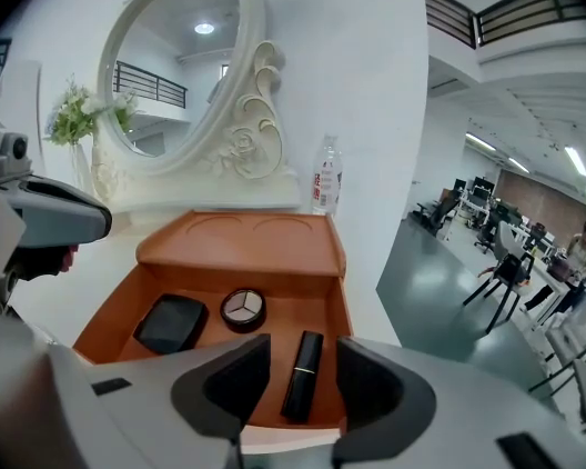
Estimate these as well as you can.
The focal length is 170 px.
Depth check: which is nearer the camera, the point at (335, 302) or the point at (225, 351)? Answer in a sentence.
=> Pretty sure it's the point at (225, 351).
Assess if the point at (289, 369) is at a larger distance from the camera than the point at (413, 318).
=> No
Find the distance between the point at (417, 236) and the camera. Answer in a sentence.
=> The depth is 229.0 centimetres.
Find the distance between the point at (174, 336) and the camera. Tell me briefly.
=> Roughly 12.7 centimetres from the viewpoint.
Give the depth of the point at (384, 178) relative to the camera. Tell me briefly.
=> Looks like 40.2 centimetres.
Please give distance of the point at (174, 336) from the point at (289, 369). Tell me briefly.
=> Straight line: 11.6 centimetres.
